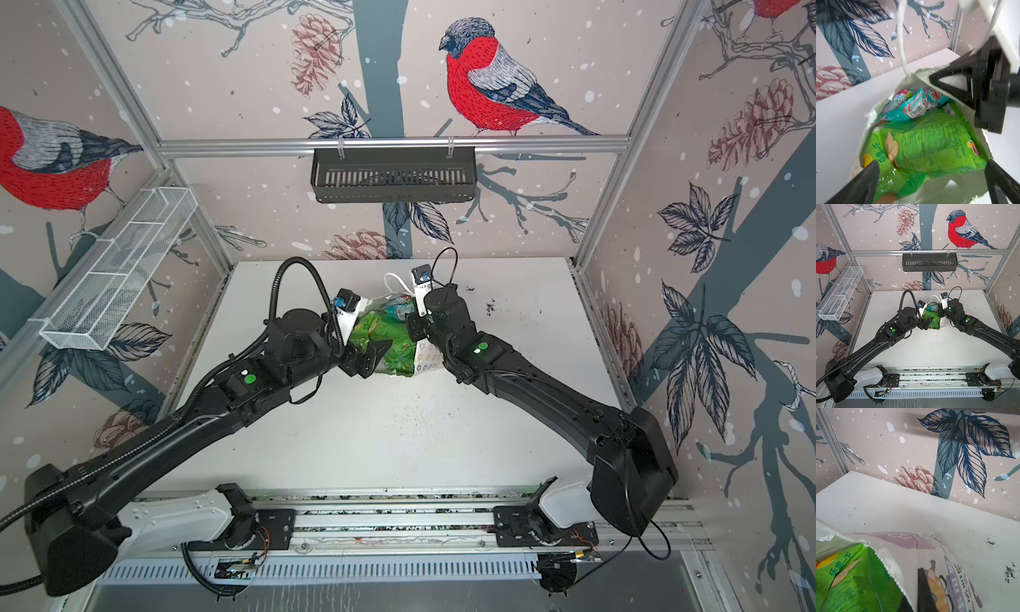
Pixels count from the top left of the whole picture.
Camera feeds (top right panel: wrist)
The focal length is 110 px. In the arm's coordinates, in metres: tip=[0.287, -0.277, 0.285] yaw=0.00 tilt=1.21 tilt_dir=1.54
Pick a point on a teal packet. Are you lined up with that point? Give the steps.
Teal packet: pixel (908, 106)
Going straight down, the gripper lands at: (923, 196)
Error right in the image ≈ -0.038 m
Error up in the image ≈ 0.112 m
Image right, in the arm's axes = (cos(yaw), sin(yaw)) = (cos(0.00), sin(0.00)) = (1.000, 0.000)
Image up, in the arm's axes = (-sin(yaw), cos(yaw)) = (0.000, 1.000)
Move = error right × image right + error up × image up = -0.038 × (1.000, 0.000) + 0.112 × (0.000, 1.000) = (-0.038, 0.112) m
Goal = tip + move = (0.287, -0.277) + (-0.038, 0.112) = (0.249, -0.165) m
Length of the move = √((-0.038)² + 0.112²) = 0.118 m
Lined up (within 0.02 m)? 0.118 ≥ 0.02, so no
